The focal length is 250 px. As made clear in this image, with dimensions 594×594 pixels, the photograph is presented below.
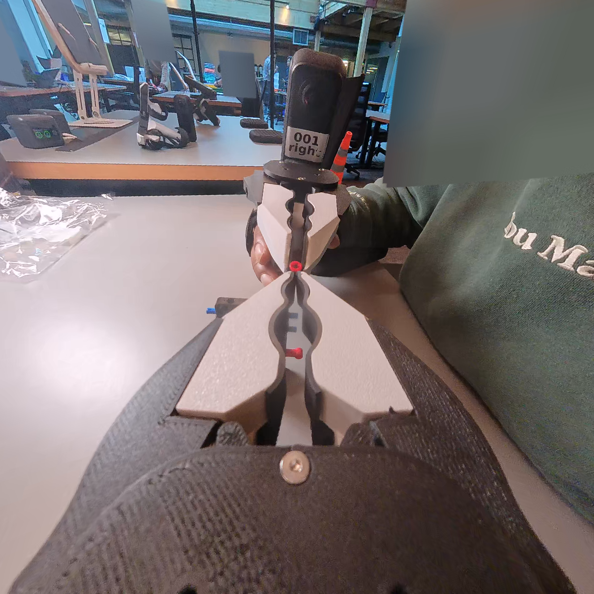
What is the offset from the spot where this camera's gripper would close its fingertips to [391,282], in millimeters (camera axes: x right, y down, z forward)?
(143, -7, 225)

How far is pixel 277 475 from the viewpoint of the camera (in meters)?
0.049

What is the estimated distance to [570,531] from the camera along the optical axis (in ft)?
0.552

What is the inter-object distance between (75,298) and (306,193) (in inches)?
11.97

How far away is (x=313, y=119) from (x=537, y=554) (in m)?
0.270

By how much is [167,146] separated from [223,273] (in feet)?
1.847

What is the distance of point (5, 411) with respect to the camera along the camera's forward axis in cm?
20.0

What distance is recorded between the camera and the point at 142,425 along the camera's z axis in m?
0.061

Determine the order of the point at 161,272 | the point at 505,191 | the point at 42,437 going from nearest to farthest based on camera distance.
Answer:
the point at 42,437 < the point at 505,191 < the point at 161,272

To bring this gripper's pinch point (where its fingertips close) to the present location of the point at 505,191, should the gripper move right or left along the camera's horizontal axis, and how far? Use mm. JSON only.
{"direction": "right", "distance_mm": 191}

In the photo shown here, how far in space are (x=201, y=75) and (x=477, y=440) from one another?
4.468 meters

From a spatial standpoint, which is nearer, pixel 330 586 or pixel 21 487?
pixel 330 586

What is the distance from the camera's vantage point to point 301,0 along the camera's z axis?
191.51 inches

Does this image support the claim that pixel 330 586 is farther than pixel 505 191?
No

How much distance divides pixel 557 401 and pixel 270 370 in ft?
0.740

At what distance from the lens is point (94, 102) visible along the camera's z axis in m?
0.947

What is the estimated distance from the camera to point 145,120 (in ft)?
2.113

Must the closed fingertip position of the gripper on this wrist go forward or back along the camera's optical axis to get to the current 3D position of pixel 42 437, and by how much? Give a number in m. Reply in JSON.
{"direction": "forward", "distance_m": 0.035}

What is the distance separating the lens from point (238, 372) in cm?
7.5

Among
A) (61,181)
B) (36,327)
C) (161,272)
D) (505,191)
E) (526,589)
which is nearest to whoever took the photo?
(526,589)

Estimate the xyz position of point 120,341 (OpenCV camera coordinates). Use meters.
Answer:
(-0.185, 0.046, 0.261)

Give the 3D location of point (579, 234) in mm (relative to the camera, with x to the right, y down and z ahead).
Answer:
(189, -42, 167)

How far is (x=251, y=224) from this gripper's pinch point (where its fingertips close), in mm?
89

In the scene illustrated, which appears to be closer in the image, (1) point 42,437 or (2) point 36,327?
(1) point 42,437

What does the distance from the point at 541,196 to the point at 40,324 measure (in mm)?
483

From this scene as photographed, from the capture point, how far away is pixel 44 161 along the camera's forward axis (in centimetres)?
50.0

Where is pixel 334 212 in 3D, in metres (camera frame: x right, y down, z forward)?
(0.029, -0.067, 0.197)
